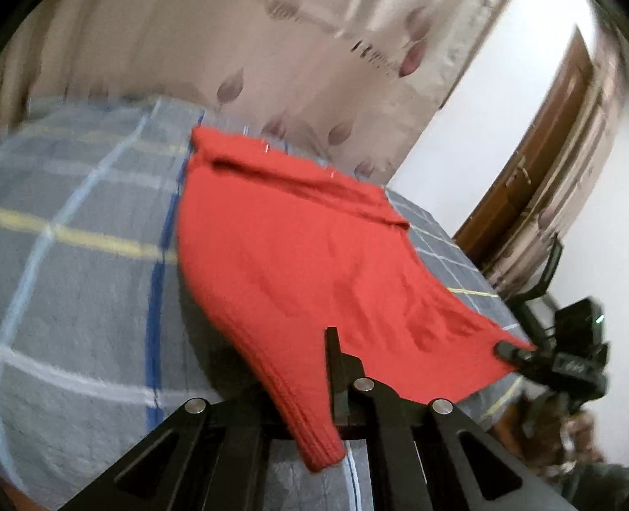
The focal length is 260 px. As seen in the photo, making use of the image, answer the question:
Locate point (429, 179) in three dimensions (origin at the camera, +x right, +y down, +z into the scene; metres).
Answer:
(0.391, -0.262, 0.782)

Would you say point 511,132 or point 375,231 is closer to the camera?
point 375,231

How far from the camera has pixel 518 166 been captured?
2.692 ft

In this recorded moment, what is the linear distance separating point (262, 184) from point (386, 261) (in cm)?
19.9

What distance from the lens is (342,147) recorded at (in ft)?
2.036

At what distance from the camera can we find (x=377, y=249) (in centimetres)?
35.6

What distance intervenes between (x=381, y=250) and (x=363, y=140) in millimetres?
396

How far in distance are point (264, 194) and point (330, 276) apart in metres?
0.145

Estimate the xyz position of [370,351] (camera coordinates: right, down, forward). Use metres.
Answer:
(0.045, 0.077, 0.193)

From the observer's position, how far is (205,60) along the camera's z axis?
0.383 meters

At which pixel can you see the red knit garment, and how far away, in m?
(299, 259), 0.250 m

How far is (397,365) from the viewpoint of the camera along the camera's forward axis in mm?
191

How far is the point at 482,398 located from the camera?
22.1 cm

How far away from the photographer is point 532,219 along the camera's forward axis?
93.0 cm

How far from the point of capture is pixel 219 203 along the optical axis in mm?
253

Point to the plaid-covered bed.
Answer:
(67, 276)

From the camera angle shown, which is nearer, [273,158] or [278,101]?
[273,158]

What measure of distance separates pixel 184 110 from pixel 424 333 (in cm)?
57.8

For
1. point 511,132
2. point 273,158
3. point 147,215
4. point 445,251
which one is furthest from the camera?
point 511,132
